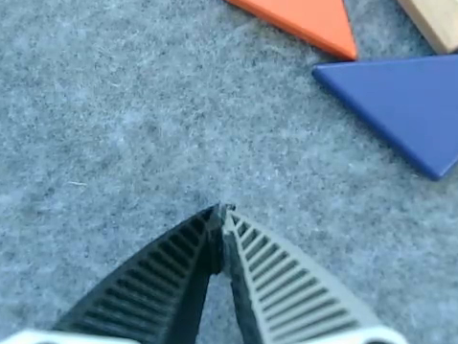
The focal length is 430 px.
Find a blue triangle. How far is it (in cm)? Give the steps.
Position in the image: (433, 104)
Edge pixels: (429, 56), (438, 179)
Apparent size = sqrt((438 - 429)^2 + (179 - 56)^2) = 123 px
Real size ≈ 3.4 cm
Distance = focal length * real size / apparent size = 430 * 3.4 / 123 = 11.9 cm
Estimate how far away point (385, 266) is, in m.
0.127
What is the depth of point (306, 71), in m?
0.136
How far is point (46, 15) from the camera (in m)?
0.153
